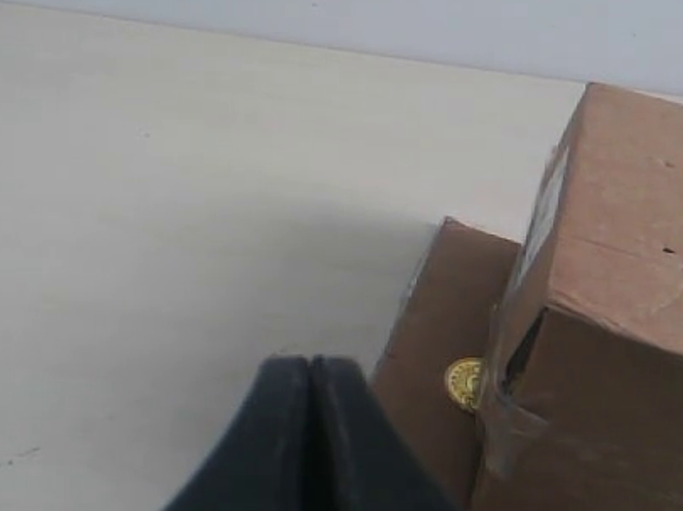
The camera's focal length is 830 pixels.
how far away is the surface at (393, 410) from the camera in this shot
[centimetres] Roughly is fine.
Roughly 37 cm.
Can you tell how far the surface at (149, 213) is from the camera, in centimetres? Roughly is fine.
Roughly 46 cm.
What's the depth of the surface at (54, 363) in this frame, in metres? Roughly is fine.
Roughly 0.37 m.
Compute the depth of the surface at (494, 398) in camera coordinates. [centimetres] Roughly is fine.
Roughly 32 cm.
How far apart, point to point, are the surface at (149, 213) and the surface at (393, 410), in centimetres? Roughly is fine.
Roughly 18 cm.
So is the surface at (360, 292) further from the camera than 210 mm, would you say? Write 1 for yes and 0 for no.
1
